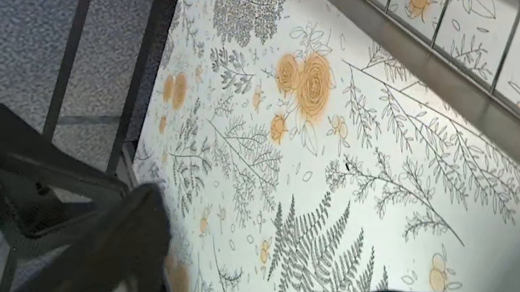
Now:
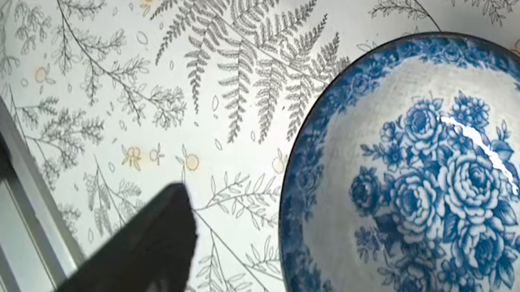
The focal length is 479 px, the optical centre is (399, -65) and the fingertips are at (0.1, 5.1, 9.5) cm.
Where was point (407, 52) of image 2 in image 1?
out of view
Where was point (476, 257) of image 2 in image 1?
out of view
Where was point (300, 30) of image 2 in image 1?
[358, 270]
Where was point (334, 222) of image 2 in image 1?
out of view
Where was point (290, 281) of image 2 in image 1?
out of view
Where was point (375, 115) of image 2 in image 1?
out of view
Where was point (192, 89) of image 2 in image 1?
out of view
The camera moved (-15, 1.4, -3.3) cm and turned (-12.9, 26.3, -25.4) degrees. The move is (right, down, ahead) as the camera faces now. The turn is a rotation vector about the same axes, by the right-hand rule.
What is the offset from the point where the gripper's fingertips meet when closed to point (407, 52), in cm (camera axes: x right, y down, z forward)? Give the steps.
Match in image 1: out of view, so can't triangulate
Depth ≈ 20.2 cm
Right of the camera ≈ 0.3 cm
Down from the camera ≈ 4.6 cm
From the fingertips = (right, down, depth) - fingertips = (0.3, 4.6, 20.2) - (0.1, 5.1, 9.5) = (0.2, -0.5, 10.7) cm
Is that point where the fingertips would close? no
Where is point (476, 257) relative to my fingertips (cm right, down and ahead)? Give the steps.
Match in image 1: out of view, so can't triangulate
Depth ≈ 20.3 cm
Right of the camera ≈ 3.3 cm
Down from the camera ≈ 12.7 cm
From the fingertips = (right, down, depth) - fingertips = (3.3, 12.7, 20.3) - (0.1, 5.1, 9.5) = (3.2, 7.6, 10.8) cm
Is that point where the fingertips would close? no
